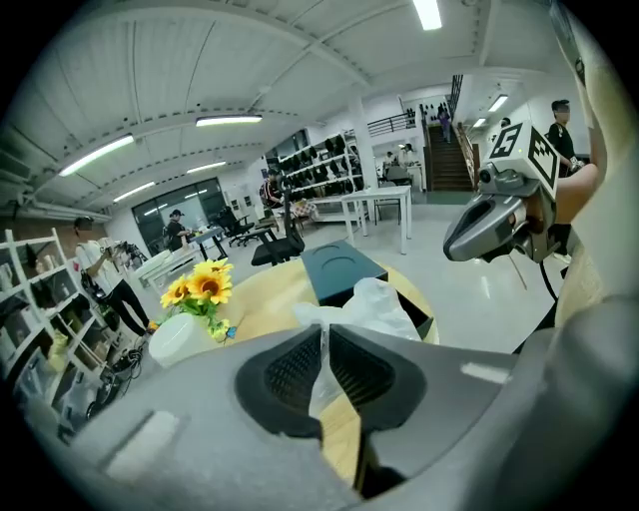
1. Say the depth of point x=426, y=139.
Around 3293 mm
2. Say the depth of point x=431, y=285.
Around 1195 mm
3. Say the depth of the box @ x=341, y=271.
Around 327 mm
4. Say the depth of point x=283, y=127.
Around 3371 mm
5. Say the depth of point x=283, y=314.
Around 330 mm
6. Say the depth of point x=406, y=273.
Around 1439 mm
